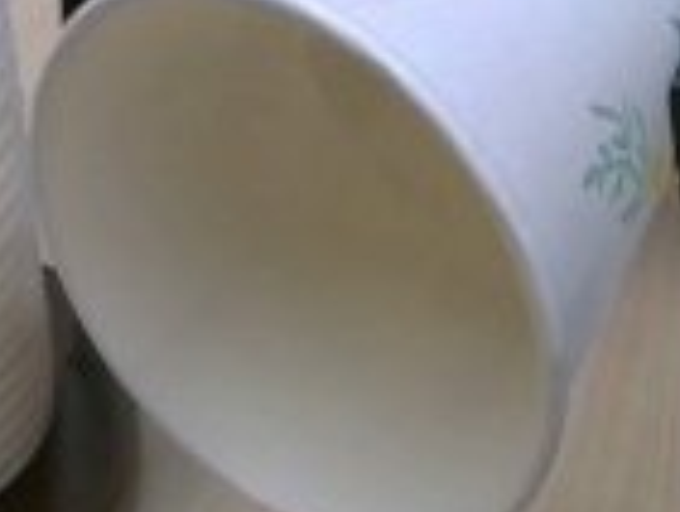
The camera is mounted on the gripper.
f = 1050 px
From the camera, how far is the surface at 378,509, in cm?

It's 12.9cm away.

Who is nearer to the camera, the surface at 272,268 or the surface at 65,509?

Looks like the surface at 272,268.

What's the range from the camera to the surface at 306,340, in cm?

14.5cm.

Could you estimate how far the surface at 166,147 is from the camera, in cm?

Somewhere near 13.4cm.

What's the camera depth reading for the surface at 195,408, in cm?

The depth is 14.2cm.

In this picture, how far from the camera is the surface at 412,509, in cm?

Close to 12.6cm.

